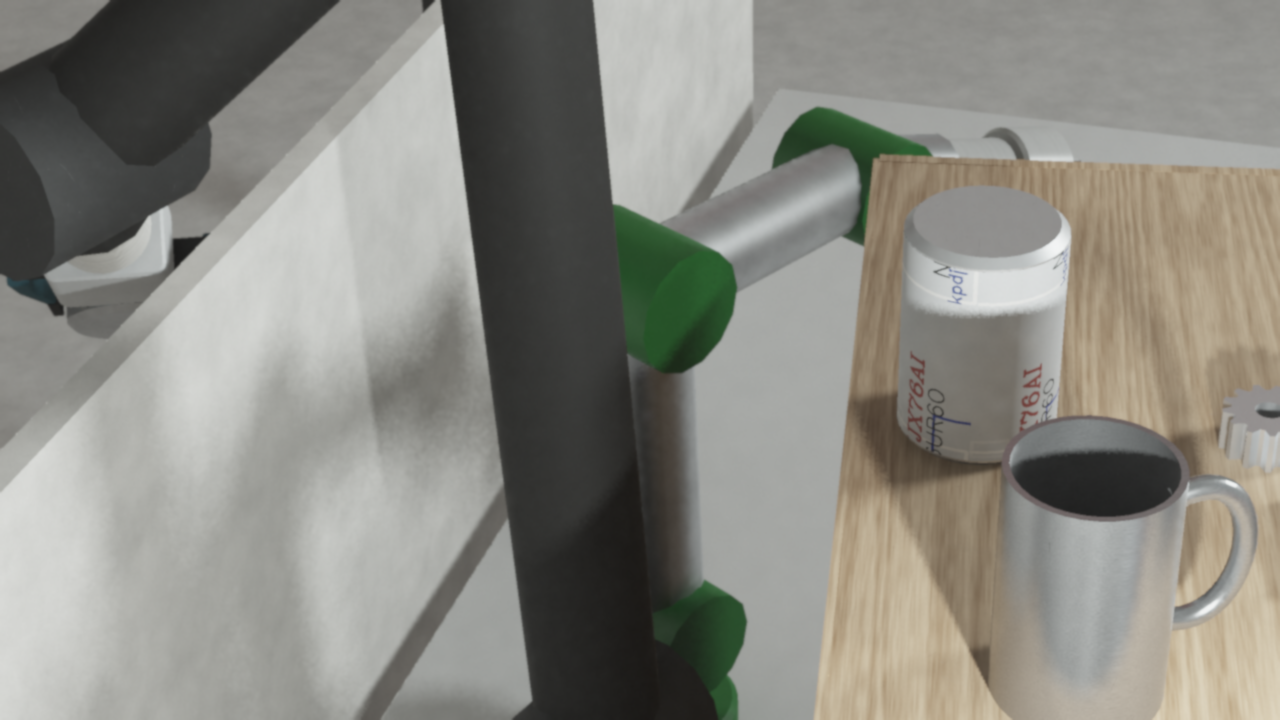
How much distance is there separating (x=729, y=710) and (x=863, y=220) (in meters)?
0.337

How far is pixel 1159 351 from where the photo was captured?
3.811 feet

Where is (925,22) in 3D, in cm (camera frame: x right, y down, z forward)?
(55.0, -65.1, 454.9)

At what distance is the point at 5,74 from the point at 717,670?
24.45 inches

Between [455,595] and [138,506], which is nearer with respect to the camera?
[138,506]

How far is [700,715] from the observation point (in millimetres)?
1421

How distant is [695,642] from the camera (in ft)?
4.957

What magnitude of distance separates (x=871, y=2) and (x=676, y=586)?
3.278 metres

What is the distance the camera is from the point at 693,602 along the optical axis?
1503mm

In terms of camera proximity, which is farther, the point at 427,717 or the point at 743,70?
the point at 743,70

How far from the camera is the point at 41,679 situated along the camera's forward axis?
4.054 feet

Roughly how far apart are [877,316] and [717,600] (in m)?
0.367

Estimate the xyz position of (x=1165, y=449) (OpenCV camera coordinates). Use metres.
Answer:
(0.202, 0.034, 0.909)

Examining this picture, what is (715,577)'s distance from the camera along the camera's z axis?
1.745m

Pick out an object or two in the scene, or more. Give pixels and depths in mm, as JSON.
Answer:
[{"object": "can", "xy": [980, 320], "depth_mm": 1039}]

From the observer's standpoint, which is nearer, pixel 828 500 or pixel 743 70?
pixel 828 500

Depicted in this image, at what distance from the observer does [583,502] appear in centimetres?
129.5

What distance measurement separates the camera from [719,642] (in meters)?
1.531
